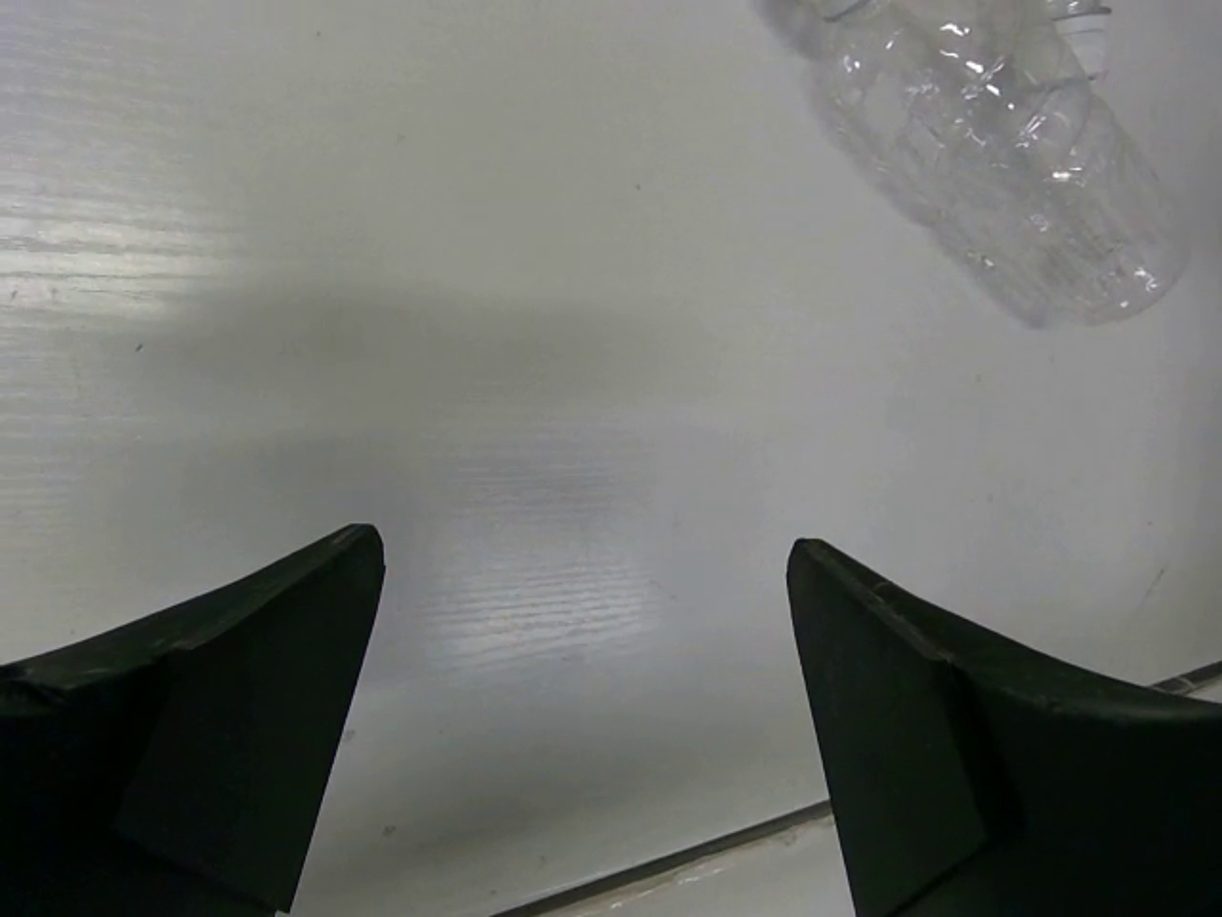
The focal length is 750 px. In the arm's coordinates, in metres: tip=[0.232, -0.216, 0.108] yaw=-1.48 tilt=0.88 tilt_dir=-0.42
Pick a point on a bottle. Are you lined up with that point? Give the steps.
Bottle: pixel (965, 106)
Spot straight below the gripper: (435, 478)
Gap right in the picture ≈ 0.231 m
Gap up in the picture ≈ 0.145 m
Picture right, in the arm's axes = (cos(yaw), sin(yaw)) = (cos(-1.48), sin(-1.48)) = (0.091, -0.996)
Picture up, in the arm's axes = (-sin(yaw), cos(yaw)) = (0.996, 0.091)
Move = gap right * picture right + gap up * picture up = 0.231 * (0.091, -0.996) + 0.145 * (0.996, 0.091) = (0.165, -0.217) m
New position = tip + move = (0.232, -0.216) + (0.165, -0.217) = (0.397, -0.433) m
Distance to move = sqrt(0.165^2 + (-0.217)^2) = 0.273 m
Lined up (within 0.02 m)? 0.273 >= 0.02, so no
